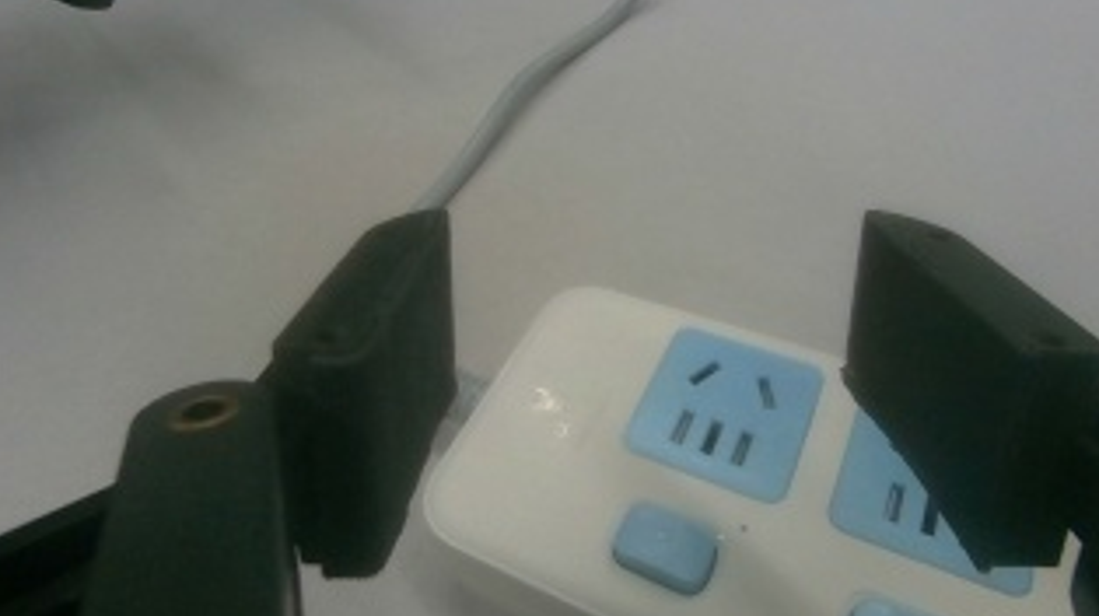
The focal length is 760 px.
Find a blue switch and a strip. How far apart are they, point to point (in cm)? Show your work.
Blue switch: at (663, 551), depth ~ 13.5 cm
Strip: at (687, 491), depth ~ 14.5 cm
Offset in the image plane ~ 0.9 cm
Depth offset = 14.5 - 13.5 = 1.0 cm
Straight-line distance = sqrt(offset in the image plane**2 + depth offset**2) = sqrt(0.9**2 + 1.0**2) = 1.3 cm
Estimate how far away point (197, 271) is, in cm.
25.0
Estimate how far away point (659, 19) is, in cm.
33.6
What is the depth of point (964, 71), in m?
0.285
